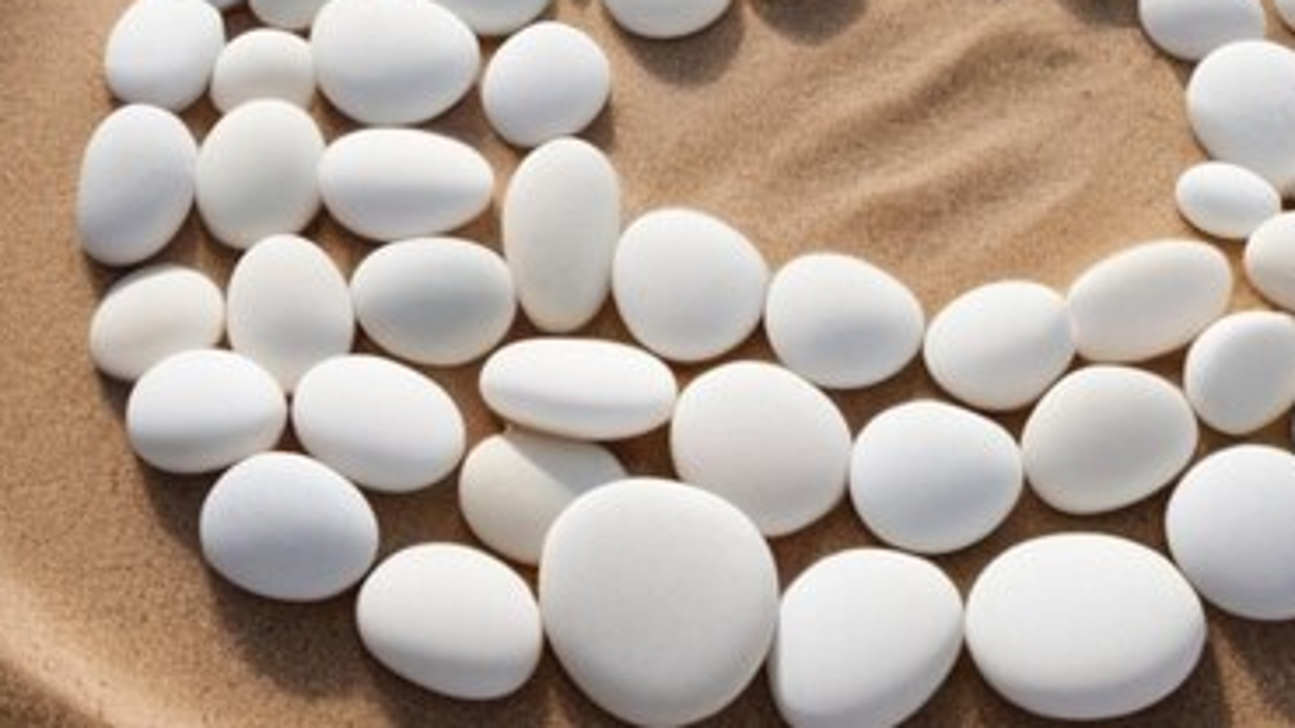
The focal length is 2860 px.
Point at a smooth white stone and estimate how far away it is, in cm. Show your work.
Pixel: (659, 600)
Edge pixels: (596, 491), (719, 712)
Apparent size = √((719 - 596)² + (712 - 491)²) = 253 px
Actual size ≈ 4.6 cm
Distance from the camera = focal length × actual size / apparent size = 2860 × 4.6 / 253 = 52.0 cm
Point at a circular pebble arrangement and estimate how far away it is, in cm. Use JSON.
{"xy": [1002, 358], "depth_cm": 56.3}
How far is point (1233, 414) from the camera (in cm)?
55.8
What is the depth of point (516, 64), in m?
0.604
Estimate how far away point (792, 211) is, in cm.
59.6
